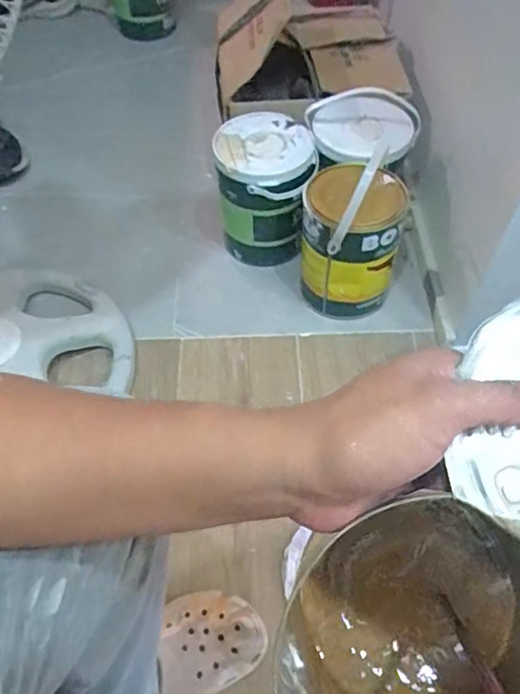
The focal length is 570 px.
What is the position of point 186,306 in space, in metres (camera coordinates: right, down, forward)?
(-0.137, -0.075, 1.055)

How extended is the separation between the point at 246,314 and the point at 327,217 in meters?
0.247

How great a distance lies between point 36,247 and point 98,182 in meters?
0.272

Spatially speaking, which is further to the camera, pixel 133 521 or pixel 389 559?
pixel 389 559

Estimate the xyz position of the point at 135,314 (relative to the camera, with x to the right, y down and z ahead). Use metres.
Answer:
(-0.227, -0.059, 1.028)

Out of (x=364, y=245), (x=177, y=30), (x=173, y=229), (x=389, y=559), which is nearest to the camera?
(x=389, y=559)

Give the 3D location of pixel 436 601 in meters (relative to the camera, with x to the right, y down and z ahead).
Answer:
(0.138, 0.199, 0.444)

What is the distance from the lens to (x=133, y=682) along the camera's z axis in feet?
1.859

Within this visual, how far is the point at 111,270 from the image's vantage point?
1101 mm

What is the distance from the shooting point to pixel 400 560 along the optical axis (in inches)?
18.02

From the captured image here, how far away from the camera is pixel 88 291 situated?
1.035m

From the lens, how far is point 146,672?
1.901ft

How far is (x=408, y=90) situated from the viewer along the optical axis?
109.6 centimetres

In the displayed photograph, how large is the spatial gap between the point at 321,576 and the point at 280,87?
3.490 feet

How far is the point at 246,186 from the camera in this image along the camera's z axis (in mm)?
943

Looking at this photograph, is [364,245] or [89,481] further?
[364,245]

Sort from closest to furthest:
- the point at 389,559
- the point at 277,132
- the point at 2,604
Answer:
the point at 2,604
the point at 389,559
the point at 277,132

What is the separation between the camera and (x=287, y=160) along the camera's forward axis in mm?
953

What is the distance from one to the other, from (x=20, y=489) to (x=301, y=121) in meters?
0.903

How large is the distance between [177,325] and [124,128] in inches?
26.01

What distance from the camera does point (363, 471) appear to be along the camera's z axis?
238 millimetres

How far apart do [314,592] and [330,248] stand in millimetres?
550

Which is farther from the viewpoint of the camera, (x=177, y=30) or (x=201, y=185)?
(x=177, y=30)
